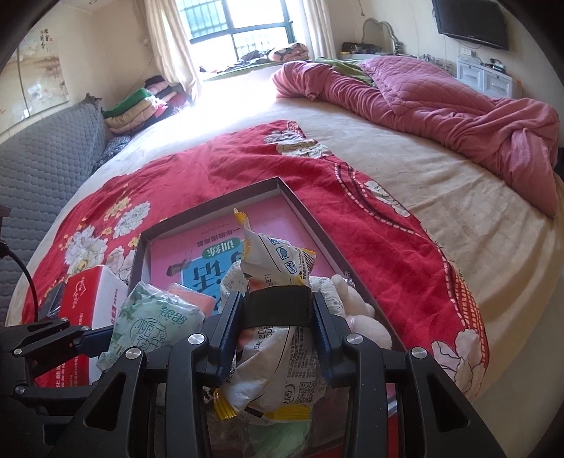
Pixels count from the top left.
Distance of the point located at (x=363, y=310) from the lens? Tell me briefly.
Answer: Maybe 13.7 centimetres.
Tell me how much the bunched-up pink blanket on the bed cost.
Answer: I can't tell the pink blanket's price from the photo.
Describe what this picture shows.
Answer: A black gripper holds a white-and-yellow package over an open box of items on a bed with a red floral cloth, with a bunched pink blanket, a window and a wall-mounted screen behind.
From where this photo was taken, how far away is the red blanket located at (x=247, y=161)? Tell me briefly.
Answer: It's about 39.0 centimetres away.
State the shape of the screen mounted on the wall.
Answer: The screen looks rectangular.
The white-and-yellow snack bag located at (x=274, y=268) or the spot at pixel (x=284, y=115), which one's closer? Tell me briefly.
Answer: The white-and-yellow snack bag located at (x=274, y=268), I think.
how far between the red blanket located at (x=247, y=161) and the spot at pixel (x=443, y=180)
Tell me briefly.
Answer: It comes to 35.9 centimetres.
